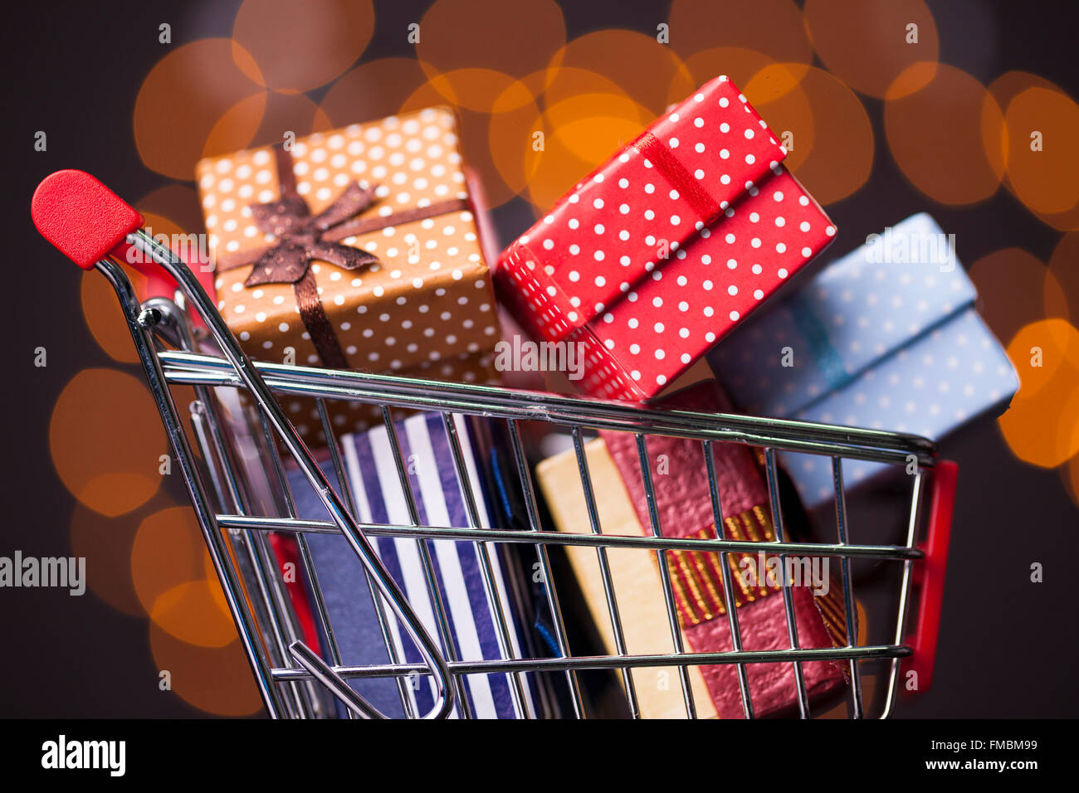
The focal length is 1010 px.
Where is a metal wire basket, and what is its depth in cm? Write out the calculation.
Pixel: (441, 664)
Endpoints: (46, 236), (934, 638)
Apparent span = √((934 − 46)² + (638 − 236)²) = 975 px
Real span ≈ 17.0 cm
Distance = focal length × real span / apparent span = 1010 × 17.0 / 975 = 17.6 cm
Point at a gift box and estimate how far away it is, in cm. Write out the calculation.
Pixel: (690, 572)
Endpoints: (589, 442), (797, 702)
Apparent span = √((797 − 589)² + (702 − 442)²) = 333 px
Real span ≈ 6.5 cm
Distance = focal length × real span / apparent span = 1010 × 6.5 / 333 = 19.7 cm
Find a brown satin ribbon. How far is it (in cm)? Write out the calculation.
Pixel: (316, 243)
Endpoints: (249, 286), (465, 200)
Apparent span = √((465 − 249)² + (286 − 200)²) = 232 px
Real span ≈ 4.4 cm
Distance = focal length × real span / apparent span = 1010 × 4.4 / 232 = 19.2 cm
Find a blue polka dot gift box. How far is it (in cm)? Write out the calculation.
Pixel: (871, 351)
Endpoints: (737, 402), (974, 309)
Apparent span = √((974 − 737)² + (402 − 309)²) = 255 px
Real span ≈ 5.1 cm
Distance = focal length × real span / apparent span = 1010 × 5.1 / 255 = 20.2 cm
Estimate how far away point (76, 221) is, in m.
0.155
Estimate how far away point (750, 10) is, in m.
0.241
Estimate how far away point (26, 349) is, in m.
0.237
